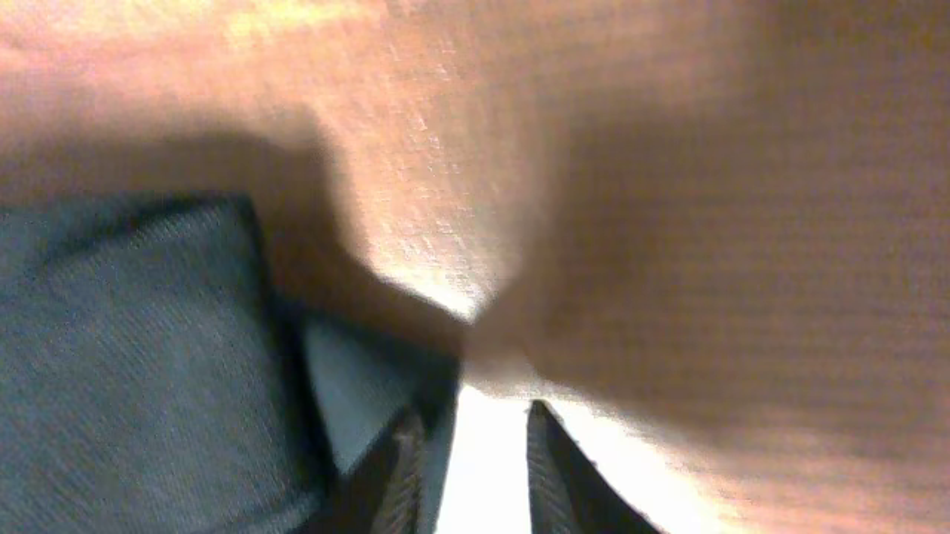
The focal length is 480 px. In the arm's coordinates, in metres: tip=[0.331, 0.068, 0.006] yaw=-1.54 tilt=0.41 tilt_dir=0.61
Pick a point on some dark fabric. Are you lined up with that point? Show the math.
Dark fabric: pixel (169, 436)
Going straight down, the gripper lands at: (489, 405)
Error right in the picture ≈ -0.069 m
Error up in the picture ≈ -0.006 m
Picture right, in the arm's axes = (cos(yaw), sin(yaw)) = (cos(-1.54), sin(-1.54)) = (0.031, -1.000)
Picture up, in the arm's axes = (-sin(yaw), cos(yaw)) = (1.000, 0.031)
Move = error right × picture right + error up × picture up = -0.069 × (0.031, -1.000) + (-0.006) × (1.000, 0.031) = (-0.008, 0.069) m
Goal = tip + move = (0.331, 0.068) + (-0.008, 0.069) = (0.323, 0.137) m
Length of the move = √((-0.008)² + 0.069²) = 0.069 m
Lined up (within 0.02 m)? 0.069 ≥ 0.02, so no
